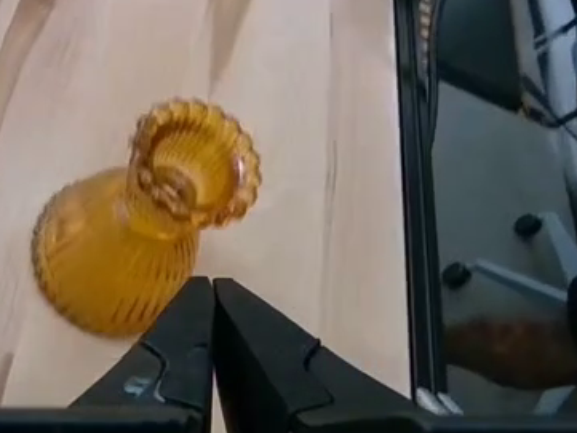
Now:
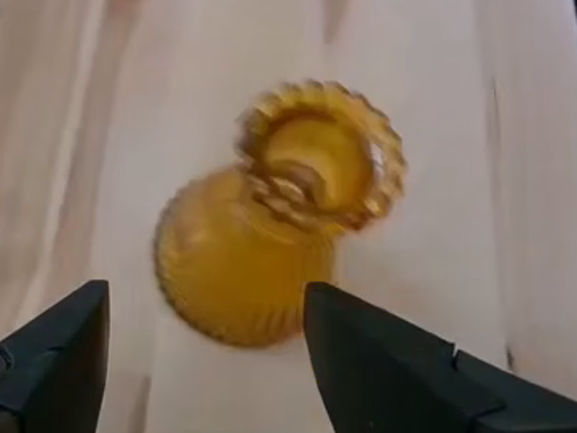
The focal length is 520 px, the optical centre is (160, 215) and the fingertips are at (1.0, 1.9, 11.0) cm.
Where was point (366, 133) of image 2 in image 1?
[235, 150]
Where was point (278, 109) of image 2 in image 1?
[169, 119]
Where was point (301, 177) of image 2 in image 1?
[177, 182]
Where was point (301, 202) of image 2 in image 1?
[176, 199]
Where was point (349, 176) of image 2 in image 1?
[217, 183]
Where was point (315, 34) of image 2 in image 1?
[202, 73]
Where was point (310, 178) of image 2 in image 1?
[184, 183]
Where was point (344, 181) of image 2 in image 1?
[212, 187]
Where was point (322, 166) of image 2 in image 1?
[194, 175]
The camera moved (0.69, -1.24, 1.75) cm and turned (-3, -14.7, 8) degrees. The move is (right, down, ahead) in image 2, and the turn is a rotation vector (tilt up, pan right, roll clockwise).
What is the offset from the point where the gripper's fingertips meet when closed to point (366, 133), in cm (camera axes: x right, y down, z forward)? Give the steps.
In image 1: (235, 150)
Lens distortion: small
With the camera's turn undone = (235, 150) rotated by (3, 14.7, -8) degrees = (368, 96)
Disparity in y = 96 - 133 = -37 px
Pixels from centre = 96 - 215 = -119 px
Depth = (focal length · move down - pixels from centre · move ahead) / disparity = (520 · (-1.24) - (-119) · 1.75) / (-37) = (-644.8 - (-208.25)) / (-37) = -436.55 / (-37) = 11.8 cm
Right of the camera = (x - centre x) · depth / focal length = (366 - 160) · 11.8 / 520 = 4.7 cm
Down from the camera = (y - centre y) · depth / focal length = (133 - 215) · 11.8 / 520 = -1.9 cm
From the fingertips = (right, down, depth) - fingertips = (4.7, -1.9, 11.8) - (1.0, 1.9, 11.0) = (3.7, -3.8, 0.8) cm
Between the fingers? no
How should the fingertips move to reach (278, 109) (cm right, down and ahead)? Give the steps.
In image 1: (169, 119)
Lens distortion: small
With the camera's turn undone = (169, 119) rotated by (3, 14.7, -8) degrees = (290, 77)
Disparity in y = 77 - 109 = -32 px
Pixels from centre = 77 - 215 = -138 px
Depth = (focal length · move down - pixels from centre · move ahead) / disparity = (520 · (-1.24) - (-138) · 1.75) / (-32) = (-644.8 - (-241.5)) / (-32) = -403.3 / (-32) = 12.6 cm
Right of the camera = (x - centre x) · depth / focal length = (278 - 160) · 12.6 / 520 = 2.9 cm
Down from the camera = (y - centre y) · depth / focal length = (109 - 215) · 12.6 / 520 = -2.6 cm
From the fingertips = (right, down, depth) - fingertips = (2.9, -2.6, 12.6) - (1.0, 1.9, 11.0) = (1.9, -4.5, 1.6) cm
Between the fingers? no
